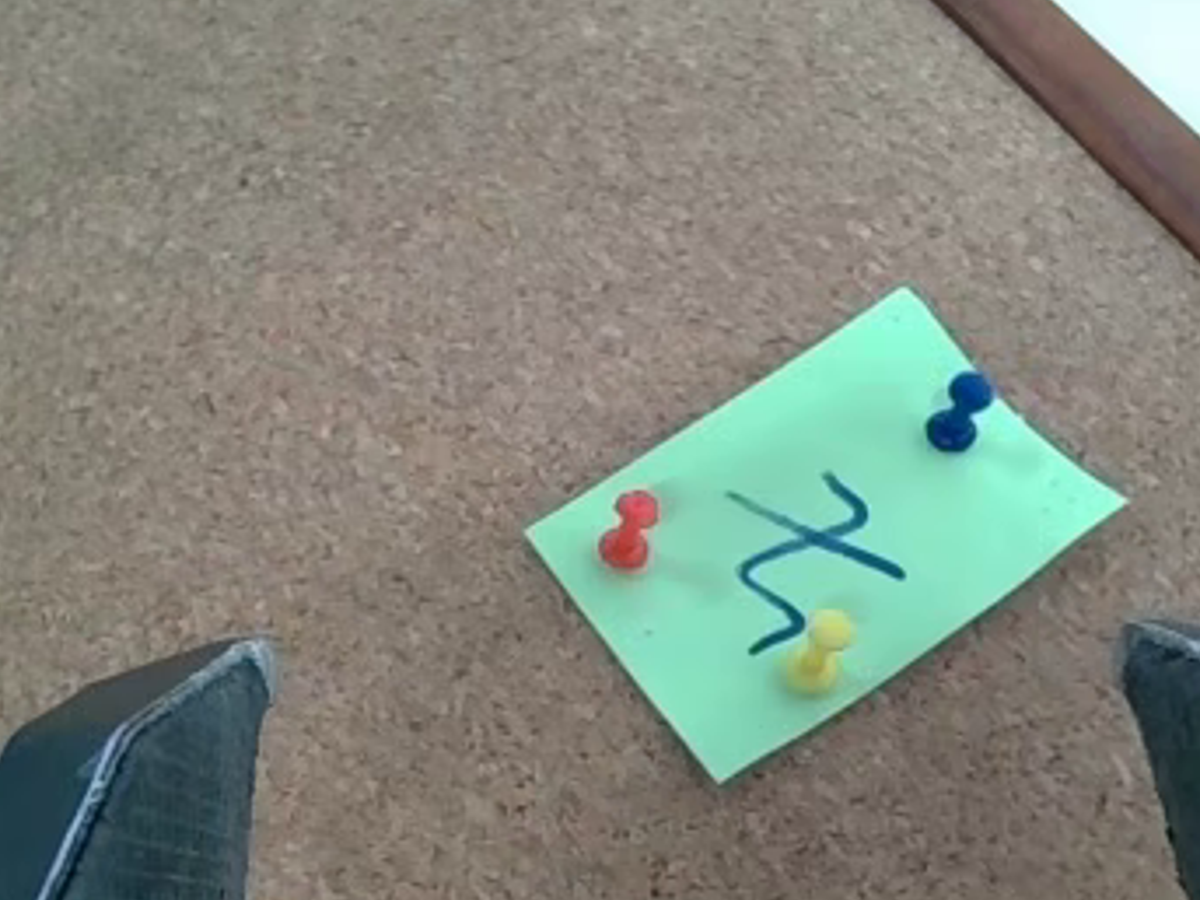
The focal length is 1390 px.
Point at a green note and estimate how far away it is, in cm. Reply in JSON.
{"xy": [921, 537], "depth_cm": 20.8}
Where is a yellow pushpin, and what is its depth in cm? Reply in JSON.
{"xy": [813, 670], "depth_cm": 19.9}
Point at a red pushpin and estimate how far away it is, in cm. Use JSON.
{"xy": [627, 548], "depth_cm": 20.4}
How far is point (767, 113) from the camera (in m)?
0.248
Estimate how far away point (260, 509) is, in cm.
21.3
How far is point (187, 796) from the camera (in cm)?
8.5
